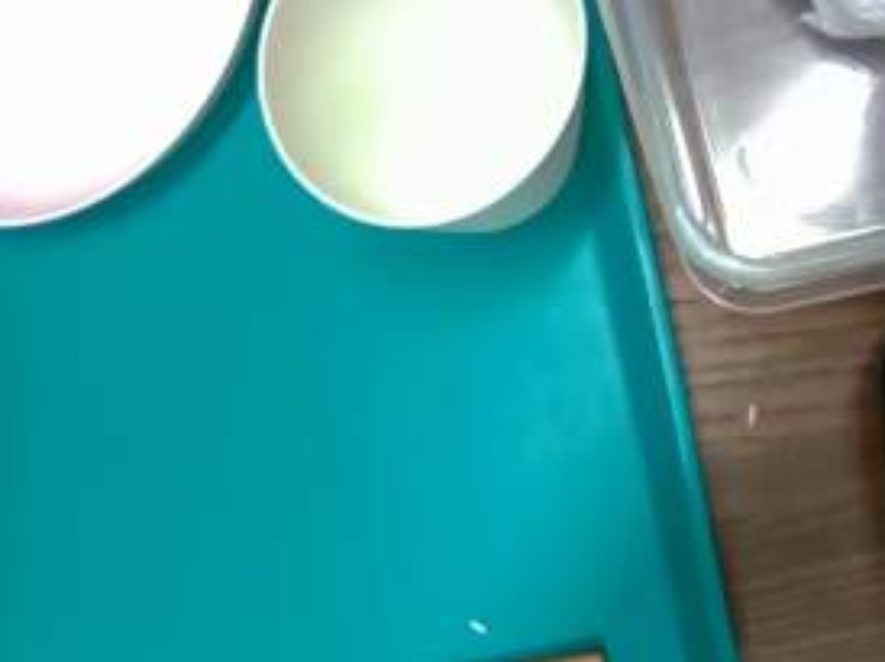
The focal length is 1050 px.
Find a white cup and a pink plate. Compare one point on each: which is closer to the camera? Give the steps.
White cup: pixel (427, 27), depth ≈ 24.0 cm
Pink plate: pixel (11, 24), depth ≈ 35.5 cm
Compare the depths: 24.0 < 35.5
Closer to the camera: white cup
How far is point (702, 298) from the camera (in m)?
0.306
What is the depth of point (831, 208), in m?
0.294
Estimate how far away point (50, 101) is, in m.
0.353
